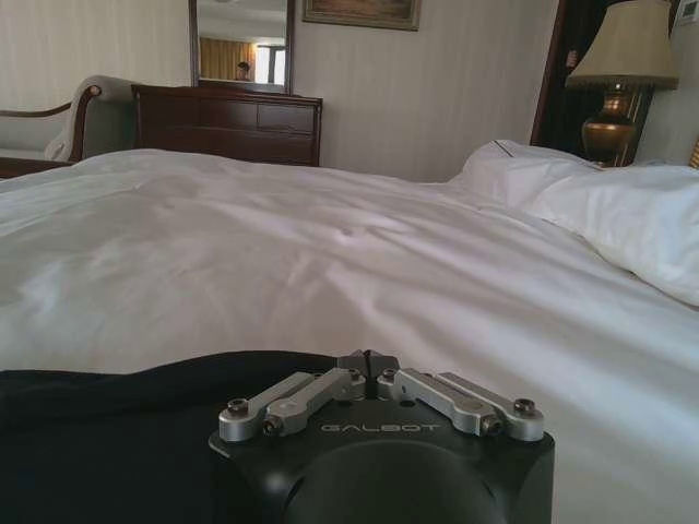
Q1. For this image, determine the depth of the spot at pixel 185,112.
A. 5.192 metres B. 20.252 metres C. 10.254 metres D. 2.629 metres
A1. D. 2.629 metres

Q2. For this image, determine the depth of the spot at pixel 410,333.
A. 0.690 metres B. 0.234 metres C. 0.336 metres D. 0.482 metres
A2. C. 0.336 metres

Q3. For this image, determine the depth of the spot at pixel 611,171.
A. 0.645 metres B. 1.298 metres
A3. A. 0.645 metres

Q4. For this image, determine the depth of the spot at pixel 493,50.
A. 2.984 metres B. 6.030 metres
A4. A. 2.984 metres

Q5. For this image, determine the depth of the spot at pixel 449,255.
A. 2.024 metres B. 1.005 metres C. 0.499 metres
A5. C. 0.499 metres

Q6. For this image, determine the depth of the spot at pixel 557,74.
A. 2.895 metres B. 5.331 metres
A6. A. 2.895 metres

